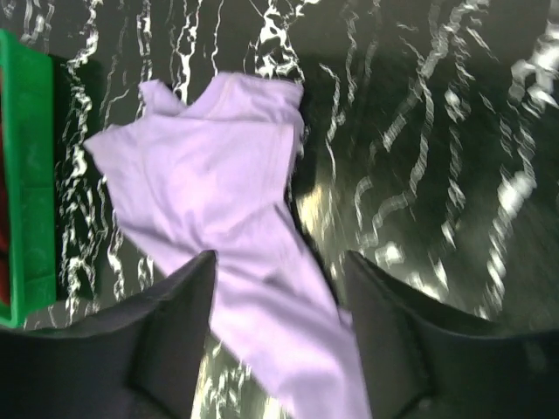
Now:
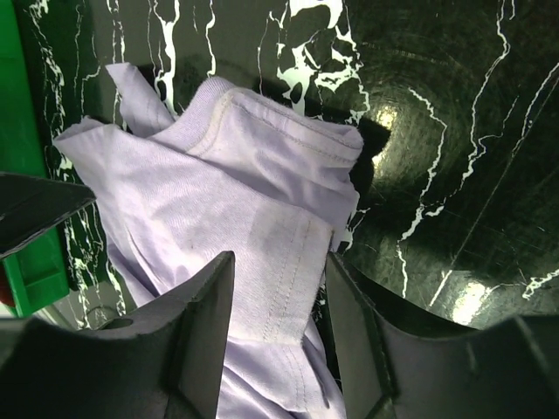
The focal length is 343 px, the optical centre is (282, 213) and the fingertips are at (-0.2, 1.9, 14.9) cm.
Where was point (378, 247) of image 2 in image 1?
[317, 149]
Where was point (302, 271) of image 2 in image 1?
[280, 156]
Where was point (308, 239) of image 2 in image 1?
[283, 135]
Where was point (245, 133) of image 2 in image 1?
[244, 91]
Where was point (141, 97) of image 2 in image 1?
[167, 97]
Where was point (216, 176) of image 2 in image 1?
[224, 123]
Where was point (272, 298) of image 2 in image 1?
[265, 170]
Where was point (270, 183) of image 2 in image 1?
[258, 116]
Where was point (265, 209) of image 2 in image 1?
[257, 127]
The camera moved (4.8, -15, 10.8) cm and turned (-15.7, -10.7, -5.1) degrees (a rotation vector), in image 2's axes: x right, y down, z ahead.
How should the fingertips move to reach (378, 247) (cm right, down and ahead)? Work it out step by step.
Match in image 1: (317, 149)
Lens distortion: small
Without the rotation = (317, 149) rotated by (15.7, 10.7, 5.1) degrees = (402, 46)
Parallax in y = 46 - 247 = -201 px
Pixels from centre = 46 - 213 = -167 px
Depth = (focal length · move down - pixels from centre · move ahead) / parallax = (343 · (-15) - (-167) · 10.8) / (-201) = (-5145 - (-1803.6)) / (-201) = -3341.4 / (-201) = 16.6 cm
Right of the camera = (x - centre x) · depth / focal length = (378 - 282) · 16.6 / 343 = 4.6 cm
Down from the camera = (y - centre y) · depth / focal length = (247 - 213) · 16.6 / 343 = 1.6 cm
Offset = (right, down, depth) - fingertips = (4.6, 1.6, 16.6) - (-0.2, 1.9, 14.9) = (4.8, -0.3, 1.7) cm
Would closing now pinch that exact spot? maybe
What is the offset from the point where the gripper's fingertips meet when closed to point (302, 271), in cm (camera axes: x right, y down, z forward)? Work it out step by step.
Match in image 1: (280, 156)
Lens distortion: small
Without the rotation = (280, 156) rotated by (15.7, 10.7, 5.1) degrees = (358, 53)
Parallax in y = 53 - 271 = -218 px
Pixels from centre = 53 - 213 = -160 px
Depth = (focal length · move down - pixels from centre · move ahead) / parallax = (343 · (-15) - (-160) · 10.8) / (-218) = (-5145 - (-1728)) / (-218) = -3417 / (-218) = 15.7 cm
Right of the camera = (x - centre x) · depth / focal length = (302 - 282) · 15.7 / 343 = 0.9 cm
Down from the camera = (y - centre y) · depth / focal length = (271 - 213) · 15.7 / 343 = 2.7 cm
Offset = (right, down, depth) - fingertips = (0.9, 2.7, 15.7) - (-0.2, 1.9, 14.9) = (1.1, 0.8, 0.8) cm
Would closing now pinch that exact spot? maybe
